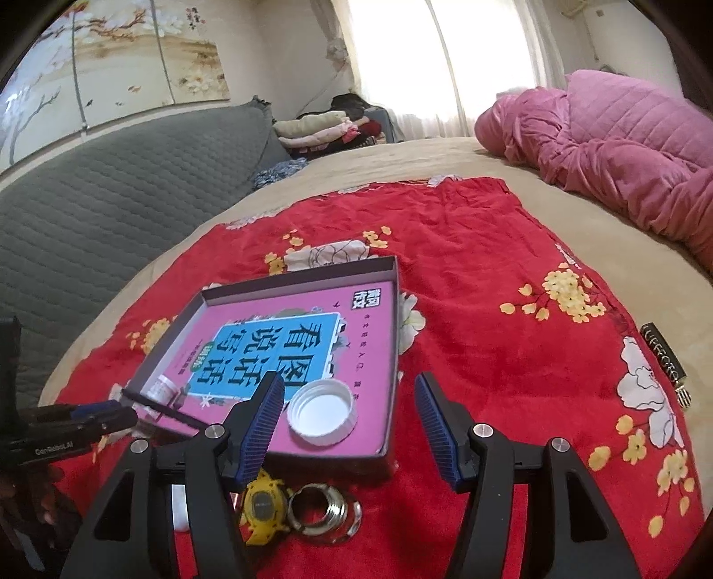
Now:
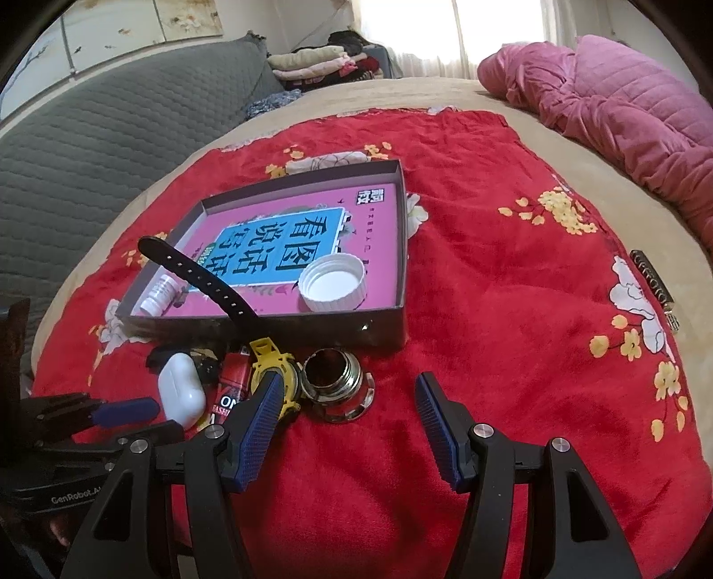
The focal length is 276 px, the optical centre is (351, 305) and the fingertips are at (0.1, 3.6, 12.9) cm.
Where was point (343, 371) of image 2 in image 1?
[327, 509]
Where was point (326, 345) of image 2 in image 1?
[315, 478]
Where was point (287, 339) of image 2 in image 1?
[278, 465]
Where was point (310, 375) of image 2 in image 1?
[296, 512]
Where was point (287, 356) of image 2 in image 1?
[277, 482]
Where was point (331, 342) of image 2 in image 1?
[320, 472]
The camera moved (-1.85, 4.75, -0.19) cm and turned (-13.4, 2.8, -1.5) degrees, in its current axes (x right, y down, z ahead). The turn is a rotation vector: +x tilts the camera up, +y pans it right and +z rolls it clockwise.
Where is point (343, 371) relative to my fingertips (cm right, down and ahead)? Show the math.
In image 1: (327, 509)
Lens distortion: too large to triangulate
Depth by eye ≈ 14.5 cm
Right of the camera = (x - centre x) * depth / focal length = (343 - 351) * 14.5 / 276 = -0.4 cm
Down from the camera = (y - centre y) * depth / focal length = (371 - 305) * 14.5 / 276 = 3.5 cm
Offset = (right, down, depth) - fingertips = (-0.4, 3.5, 14.5) - (0.1, 3.6, 12.9) = (-0.5, -0.1, 1.6) cm
Would closing now pinch that exact spot? no
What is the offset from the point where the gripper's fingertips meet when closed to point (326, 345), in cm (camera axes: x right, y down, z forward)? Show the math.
In image 1: (315, 478)
Lens distortion: too large to triangulate
Depth by eye ≈ 18.9 cm
Right of the camera = (x - centre x) * depth / focal length = (326 - 351) * 18.9 / 276 = -1.7 cm
Down from the camera = (y - centre y) * depth / focal length = (345 - 305) * 18.9 / 276 = 2.7 cm
Offset = (right, down, depth) - fingertips = (-1.7, 2.7, 18.9) - (0.1, 3.6, 12.9) = (-1.8, -0.9, 6.0) cm
Would closing now pinch that exact spot? no
